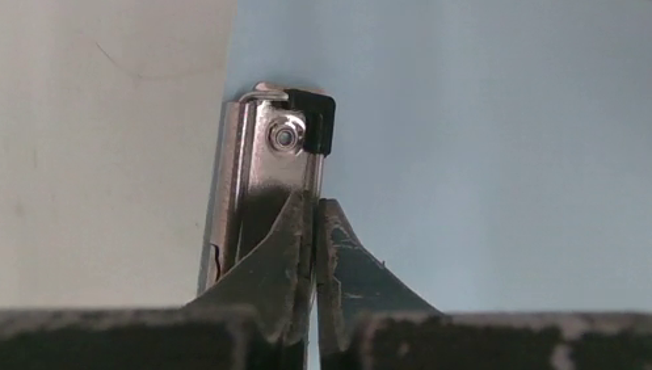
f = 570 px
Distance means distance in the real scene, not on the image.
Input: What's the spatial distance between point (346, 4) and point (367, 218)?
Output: Around 98 mm, point to point.
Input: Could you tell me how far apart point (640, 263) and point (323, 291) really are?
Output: About 251 mm apart.
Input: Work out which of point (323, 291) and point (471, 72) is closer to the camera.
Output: Point (323, 291) is closer to the camera.
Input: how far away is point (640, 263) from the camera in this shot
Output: It's about 284 mm away.
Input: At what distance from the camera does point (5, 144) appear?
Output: Point (5, 144) sits about 333 mm away.
